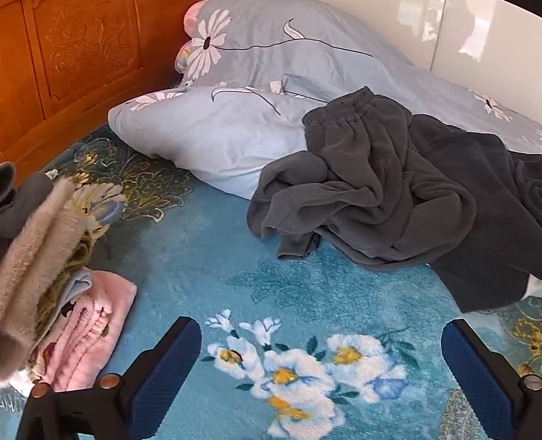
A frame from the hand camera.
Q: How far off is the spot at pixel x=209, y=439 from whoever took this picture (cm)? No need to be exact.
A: Close to 23 centimeters.
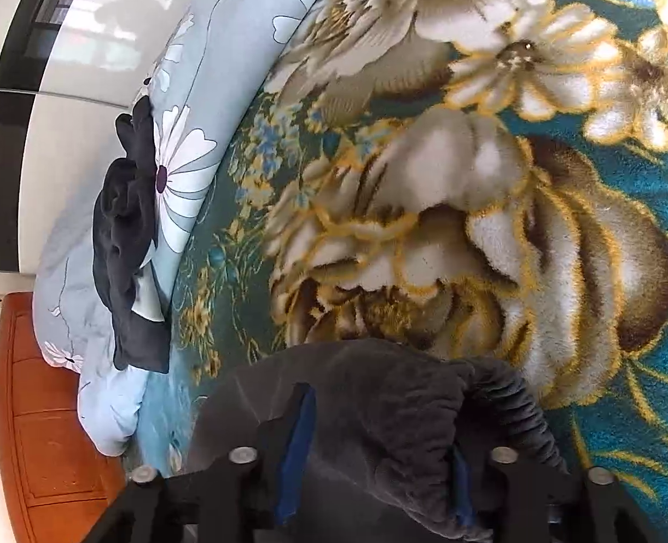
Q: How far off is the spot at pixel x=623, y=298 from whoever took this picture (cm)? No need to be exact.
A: Close to 9 centimeters.
